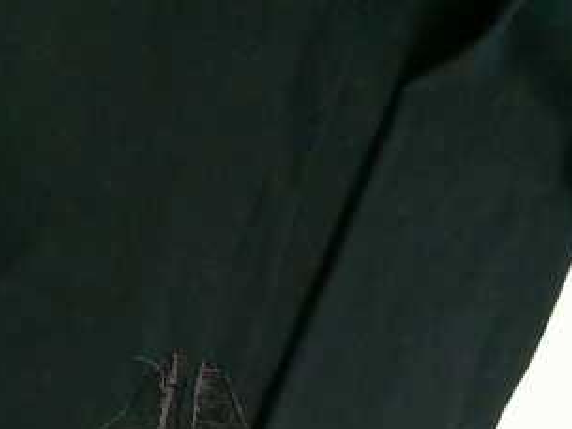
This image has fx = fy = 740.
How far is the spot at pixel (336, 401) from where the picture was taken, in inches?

9.9 in

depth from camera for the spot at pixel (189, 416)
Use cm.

10.7 cm

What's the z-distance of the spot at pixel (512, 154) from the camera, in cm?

26.4 cm

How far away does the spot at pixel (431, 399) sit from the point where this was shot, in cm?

28.8 cm

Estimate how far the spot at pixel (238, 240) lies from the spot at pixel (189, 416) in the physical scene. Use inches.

4.0 in

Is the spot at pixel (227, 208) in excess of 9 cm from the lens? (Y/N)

Y

